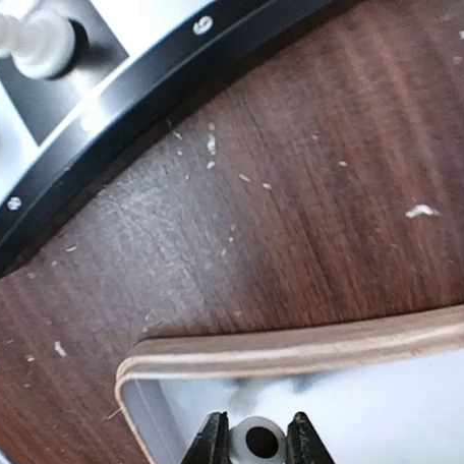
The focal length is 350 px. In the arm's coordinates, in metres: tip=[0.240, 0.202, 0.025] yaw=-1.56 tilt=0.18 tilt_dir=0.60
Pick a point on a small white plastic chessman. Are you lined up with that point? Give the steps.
Small white plastic chessman: pixel (258, 443)
Going straight down, the gripper lands at: (257, 426)
Error right in the image ≈ 0.002 m
Error up in the image ≈ 0.004 m
Image right, in the arm's axes = (cos(yaw), sin(yaw)) = (cos(-1.56), sin(-1.56)) = (0.011, -1.000)
Image up, in the arm's axes = (-sin(yaw), cos(yaw)) = (1.000, 0.011)
Move = error right * image right + error up * image up = 0.002 * (0.011, -1.000) + 0.004 * (1.000, 0.011) = (0.004, -0.002) m
Target = tip + move = (0.240, 0.202) + (0.004, -0.002) = (0.244, 0.200) m
Length of the move = sqrt(0.004^2 + (-0.002)^2) = 0.004 m
Lined up (within 0.02 m)? 0.004 < 0.02, so yes
